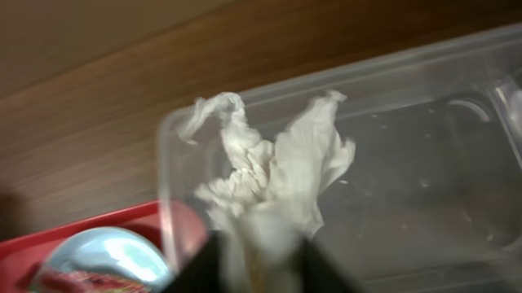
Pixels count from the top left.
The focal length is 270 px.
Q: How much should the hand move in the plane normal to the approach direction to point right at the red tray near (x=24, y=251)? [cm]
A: 28.8 cm to the left; 18.0 cm down
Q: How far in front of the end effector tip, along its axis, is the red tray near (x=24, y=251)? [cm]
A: 16.5 cm
